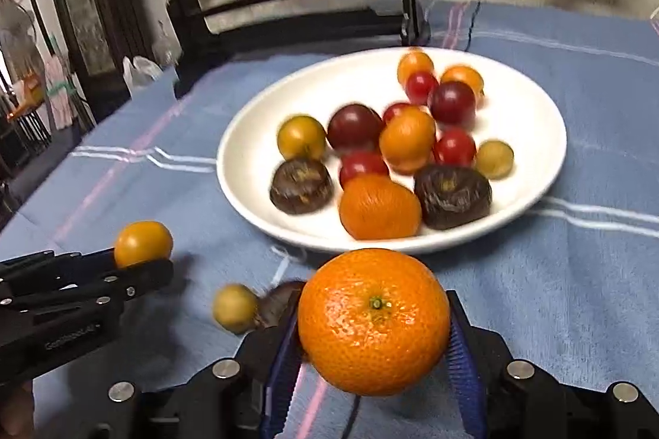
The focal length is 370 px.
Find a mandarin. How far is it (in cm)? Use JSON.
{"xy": [374, 311], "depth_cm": 9.1}
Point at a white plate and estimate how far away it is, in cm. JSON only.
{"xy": [515, 113], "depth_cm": 27.0}
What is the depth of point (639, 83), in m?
0.308
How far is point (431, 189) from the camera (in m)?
0.202
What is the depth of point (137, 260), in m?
0.182
